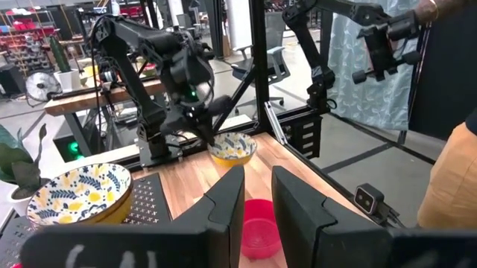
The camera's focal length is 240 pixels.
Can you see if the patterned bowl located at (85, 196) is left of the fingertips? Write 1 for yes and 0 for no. 1
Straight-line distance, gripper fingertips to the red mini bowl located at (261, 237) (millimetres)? 417 millimetres
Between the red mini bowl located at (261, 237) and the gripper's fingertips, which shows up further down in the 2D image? the red mini bowl located at (261, 237)
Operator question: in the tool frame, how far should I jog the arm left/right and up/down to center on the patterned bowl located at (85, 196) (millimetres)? 232 millimetres to the left / 143 millimetres down
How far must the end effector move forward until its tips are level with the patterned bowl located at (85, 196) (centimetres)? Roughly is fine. 19 centimetres
